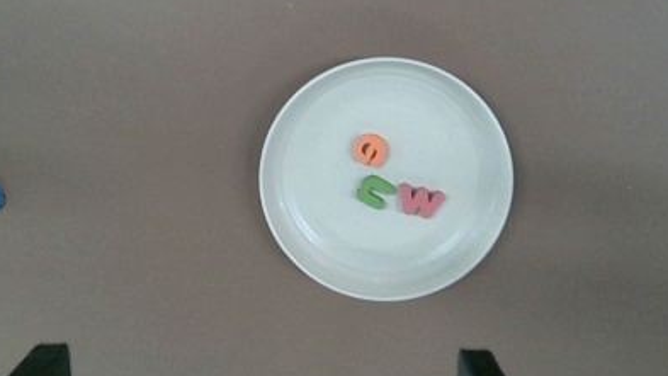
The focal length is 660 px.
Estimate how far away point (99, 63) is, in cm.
55.0
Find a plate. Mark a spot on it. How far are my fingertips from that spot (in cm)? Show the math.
Where the fingertips would meet: pixel (270, 363), depth ~ 16.4 cm
Plate: pixel (367, 252), depth ~ 55.1 cm
Forward = object depth - fingertip depth = 55.1 - 16.4 = 38.7 cm
Right of the fingertips ~ 5.6 cm
Down from the fingertips ~ 4.8 cm
Straight-line distance = sqrt(forward**2 + right**2 + down**2) = sqrt(38.7**2 + 5.6**2 + 4.8**2) = 39.4 cm
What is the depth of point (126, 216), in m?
0.574
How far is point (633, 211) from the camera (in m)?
0.528
